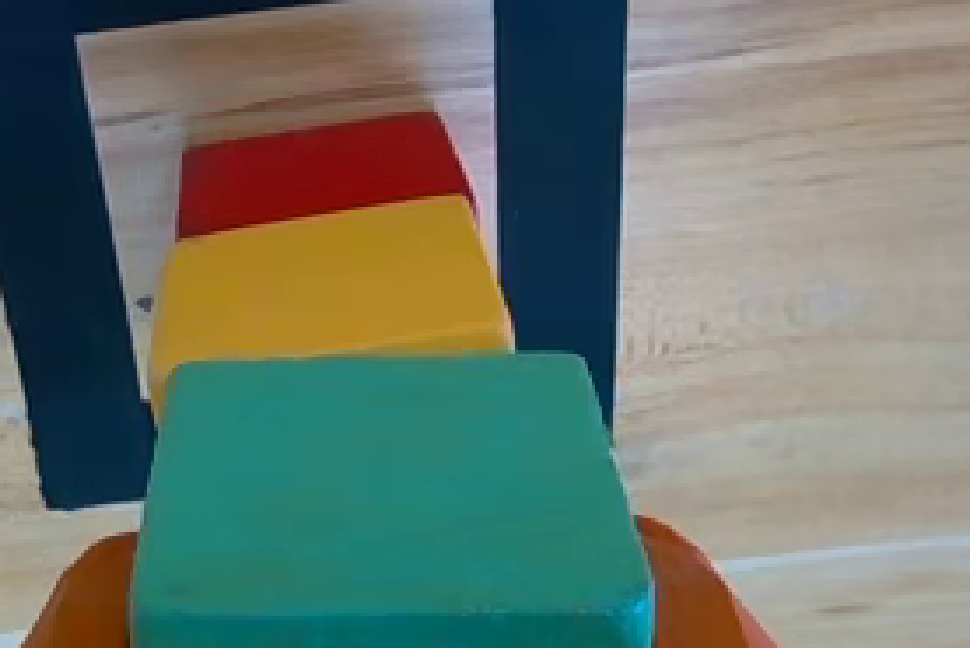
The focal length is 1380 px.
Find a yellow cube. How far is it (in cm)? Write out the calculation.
Position in the image: (383, 278)
Opposite edges: (156, 329), (486, 267)
Size in the image = √((486 - 156)² + (329 - 267)²) = 336 px
Real size ≈ 3.9 cm
Distance = focal length · real size / size in the image = 1380 · 3.9 / 336 = 16.0 cm
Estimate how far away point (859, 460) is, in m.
0.250
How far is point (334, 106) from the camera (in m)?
0.211
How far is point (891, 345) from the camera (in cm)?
23.7
